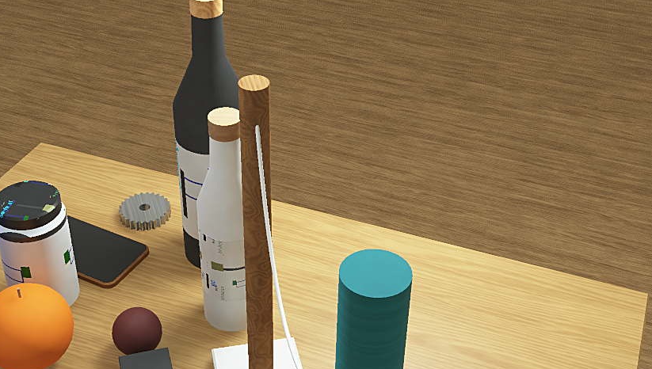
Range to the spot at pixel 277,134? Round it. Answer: 256 cm.
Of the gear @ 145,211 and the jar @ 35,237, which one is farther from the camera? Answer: The gear.
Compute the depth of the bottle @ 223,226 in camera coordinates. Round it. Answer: 85 cm.
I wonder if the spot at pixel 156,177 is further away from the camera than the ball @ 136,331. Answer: Yes.
